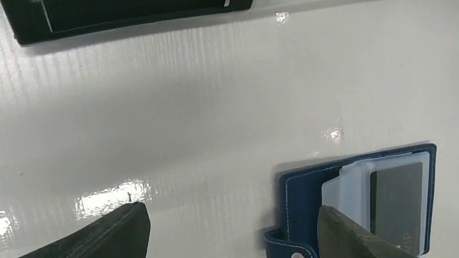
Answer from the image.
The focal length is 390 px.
**Question for the scene: gripper goes 2 centimeters ahead in its facing direction — is the card holder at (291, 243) still beyond it?**
Yes.

**Question for the scene: gripper goes 20 centimeters ahead in its facing direction — is the grey credit card still beyond it?**
No.

**left or right of the gripper, the grey credit card?**
Right.

**If the gripper were to line up with the card holder, would it shift left or right?**
Right.

